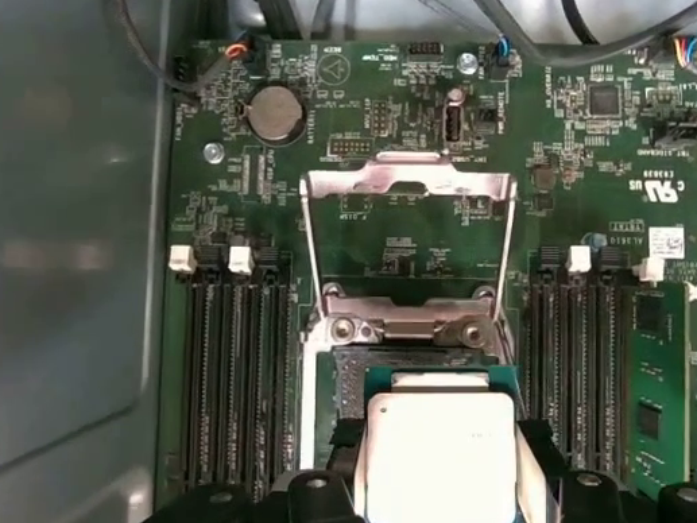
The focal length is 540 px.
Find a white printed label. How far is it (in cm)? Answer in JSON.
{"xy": [665, 239], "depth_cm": 19.6}
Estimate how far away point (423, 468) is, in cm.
15.4
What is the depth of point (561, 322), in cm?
19.0
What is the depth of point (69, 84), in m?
0.14
